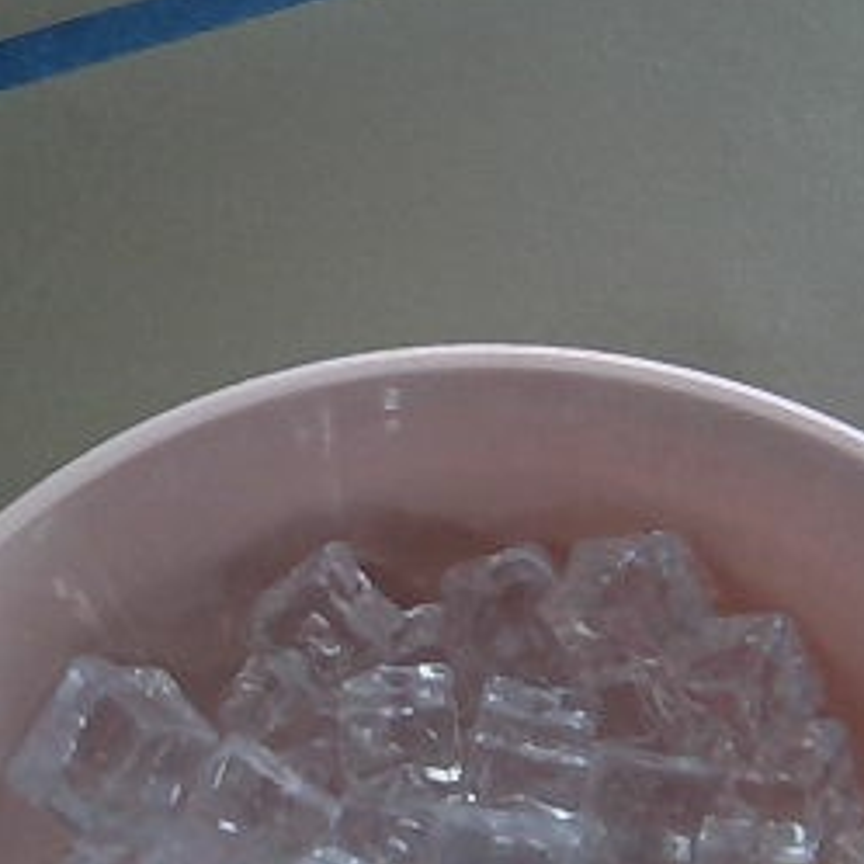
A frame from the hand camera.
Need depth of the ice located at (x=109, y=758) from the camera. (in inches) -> About 10 in
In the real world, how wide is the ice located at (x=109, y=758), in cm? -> About 3 cm
